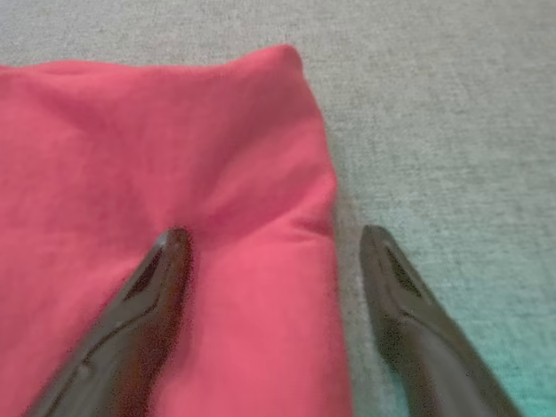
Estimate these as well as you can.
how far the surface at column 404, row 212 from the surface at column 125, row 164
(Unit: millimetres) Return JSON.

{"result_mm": 68}

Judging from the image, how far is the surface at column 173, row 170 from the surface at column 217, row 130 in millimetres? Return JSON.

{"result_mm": 14}

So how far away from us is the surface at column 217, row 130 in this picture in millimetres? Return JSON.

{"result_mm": 103}

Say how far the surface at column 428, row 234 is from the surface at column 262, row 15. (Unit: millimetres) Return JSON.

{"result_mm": 108}

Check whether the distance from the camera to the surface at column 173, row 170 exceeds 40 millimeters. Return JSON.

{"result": true}

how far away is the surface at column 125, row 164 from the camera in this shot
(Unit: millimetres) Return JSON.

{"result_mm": 106}

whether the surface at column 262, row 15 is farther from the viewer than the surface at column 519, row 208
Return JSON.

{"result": true}

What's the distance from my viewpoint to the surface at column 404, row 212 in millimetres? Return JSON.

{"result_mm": 105}

